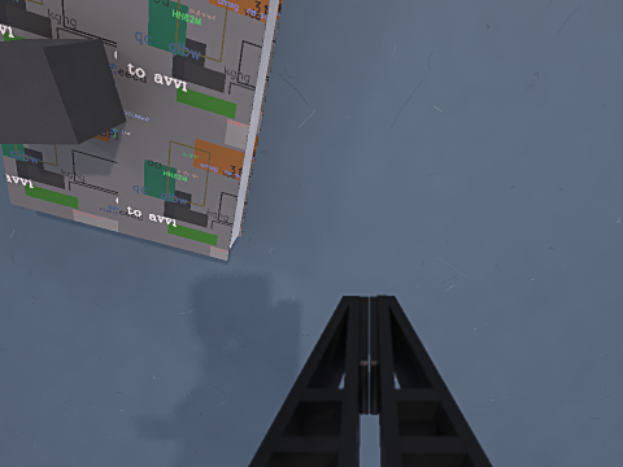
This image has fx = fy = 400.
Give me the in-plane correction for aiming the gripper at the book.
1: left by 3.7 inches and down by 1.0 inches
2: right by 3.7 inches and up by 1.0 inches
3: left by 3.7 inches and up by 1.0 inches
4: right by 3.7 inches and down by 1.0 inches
3: left by 3.7 inches and up by 1.0 inches

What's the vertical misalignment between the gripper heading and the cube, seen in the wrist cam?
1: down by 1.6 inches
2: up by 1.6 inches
2: up by 1.6 inches

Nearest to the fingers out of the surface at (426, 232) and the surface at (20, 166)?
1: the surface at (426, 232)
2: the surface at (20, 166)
1: the surface at (426, 232)

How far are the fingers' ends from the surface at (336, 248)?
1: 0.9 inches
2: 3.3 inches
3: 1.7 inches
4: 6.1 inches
4: 6.1 inches

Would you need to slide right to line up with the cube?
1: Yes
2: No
2: No

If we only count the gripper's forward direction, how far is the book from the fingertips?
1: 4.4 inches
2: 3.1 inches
1: 4.4 inches

